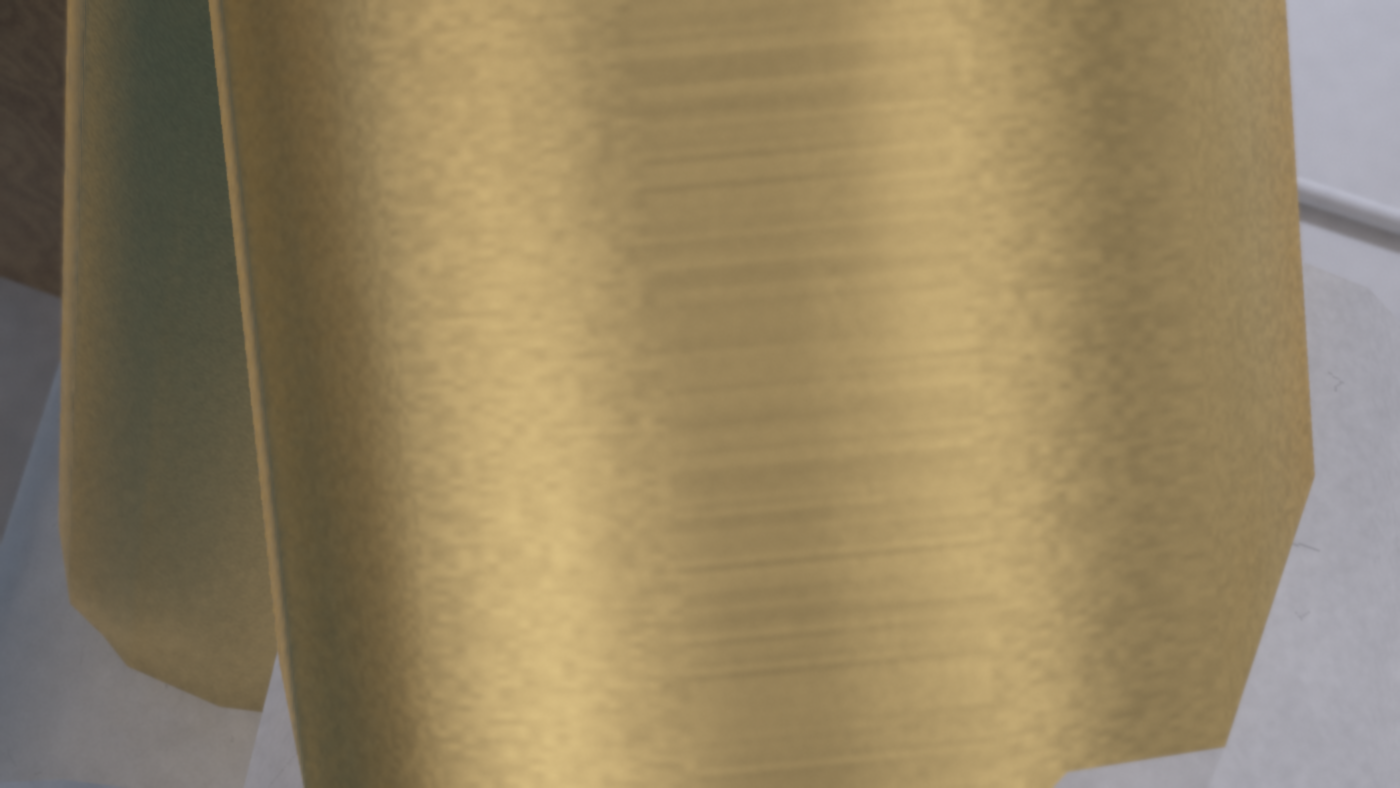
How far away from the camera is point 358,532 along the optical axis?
15.5cm

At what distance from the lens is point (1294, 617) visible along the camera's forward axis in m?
0.160

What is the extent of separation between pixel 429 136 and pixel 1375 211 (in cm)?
56.0

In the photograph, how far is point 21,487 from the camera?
461 mm

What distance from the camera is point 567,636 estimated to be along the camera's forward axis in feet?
0.479

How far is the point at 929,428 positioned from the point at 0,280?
22.36 inches

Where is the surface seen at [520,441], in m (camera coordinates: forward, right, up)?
(0.146, -0.012, -0.003)

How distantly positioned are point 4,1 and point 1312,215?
1.232 ft

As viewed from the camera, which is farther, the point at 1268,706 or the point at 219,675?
the point at 219,675

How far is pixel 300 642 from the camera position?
0.164 metres

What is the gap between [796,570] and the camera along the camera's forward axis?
14.2 cm

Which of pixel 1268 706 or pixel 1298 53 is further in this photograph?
pixel 1298 53

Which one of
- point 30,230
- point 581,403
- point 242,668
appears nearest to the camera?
point 581,403

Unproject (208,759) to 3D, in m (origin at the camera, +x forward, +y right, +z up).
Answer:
(0.402, -0.088, -0.065)

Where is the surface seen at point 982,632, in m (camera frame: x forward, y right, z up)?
(0.143, 0.018, -0.015)

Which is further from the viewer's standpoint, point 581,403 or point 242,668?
point 242,668

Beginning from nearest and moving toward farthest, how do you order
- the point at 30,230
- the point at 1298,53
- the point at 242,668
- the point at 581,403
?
the point at 581,403 < the point at 242,668 < the point at 30,230 < the point at 1298,53

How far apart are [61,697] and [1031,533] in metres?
0.303

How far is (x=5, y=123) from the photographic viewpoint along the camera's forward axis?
578mm

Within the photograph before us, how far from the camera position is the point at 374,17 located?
0.479ft

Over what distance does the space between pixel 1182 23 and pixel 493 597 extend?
0.059 metres

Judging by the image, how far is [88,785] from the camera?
40.1cm

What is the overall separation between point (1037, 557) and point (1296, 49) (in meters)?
0.590
